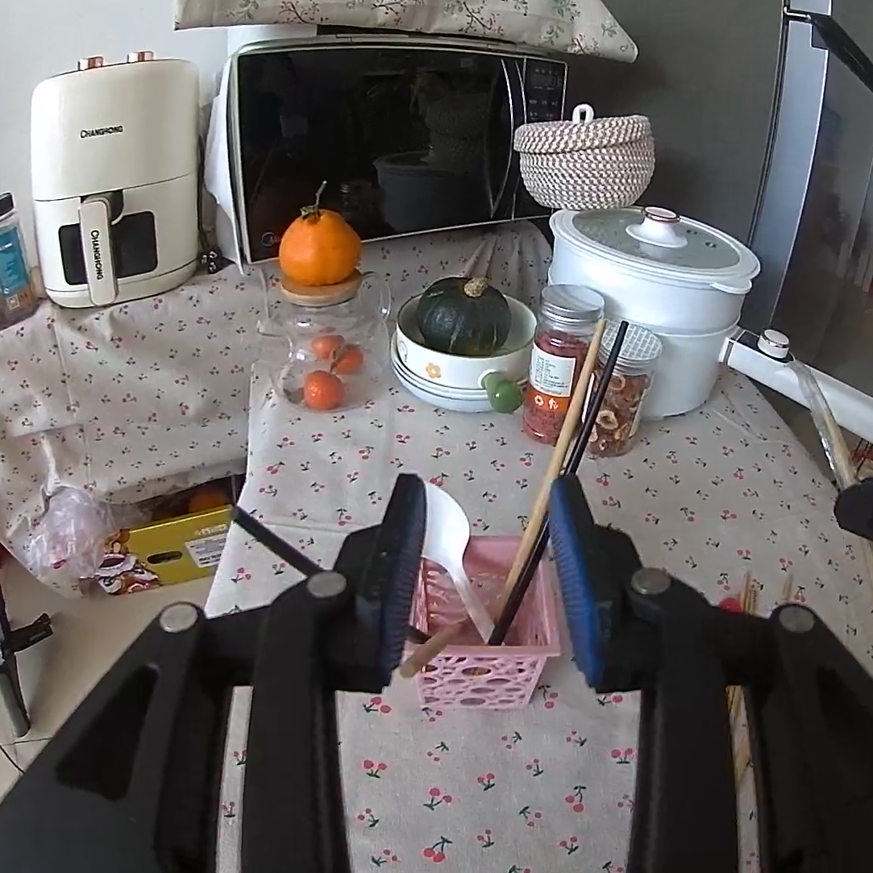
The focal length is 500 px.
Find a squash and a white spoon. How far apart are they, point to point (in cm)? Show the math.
Squash: pixel (465, 318), depth: about 49.1 cm
White spoon: pixel (447, 536), depth: about 25.5 cm
Gap in the image plane: about 13.8 cm
Depth gap = 49.1 - 25.5 = 23.6 cm
Straight-line distance = sqrt(gap in the image plane^2 + depth gap^2) = sqrt(13.8^2 + 23.6^2) = 27.3 cm
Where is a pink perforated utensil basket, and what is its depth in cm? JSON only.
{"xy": [469, 675], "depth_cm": 22.8}
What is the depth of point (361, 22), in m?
0.420
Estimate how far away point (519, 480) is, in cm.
43.8
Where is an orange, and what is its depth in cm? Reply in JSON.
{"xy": [322, 387], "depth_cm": 48.5}
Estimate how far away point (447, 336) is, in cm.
49.1
